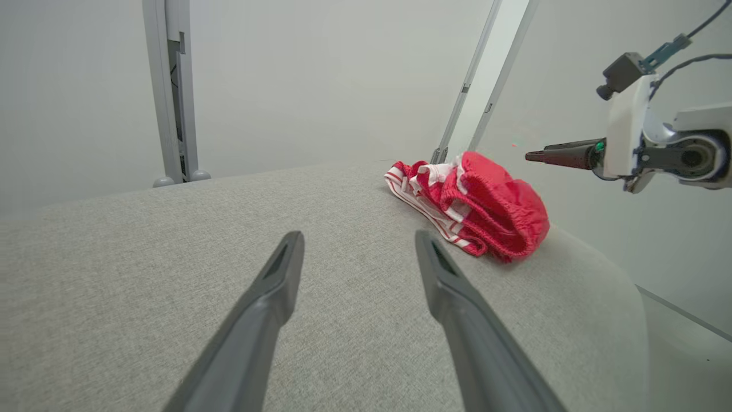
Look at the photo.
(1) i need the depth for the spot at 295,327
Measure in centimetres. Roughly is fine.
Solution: Looks like 19cm.
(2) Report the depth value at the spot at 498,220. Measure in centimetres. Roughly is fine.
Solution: 30cm from the camera.
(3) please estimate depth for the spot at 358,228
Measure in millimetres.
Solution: Looks like 303mm.
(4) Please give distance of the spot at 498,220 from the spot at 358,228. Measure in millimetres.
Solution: Just about 152mm.
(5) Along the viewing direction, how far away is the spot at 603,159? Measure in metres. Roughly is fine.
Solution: Estimated at 0.30m.
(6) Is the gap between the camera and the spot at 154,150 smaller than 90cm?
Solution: yep
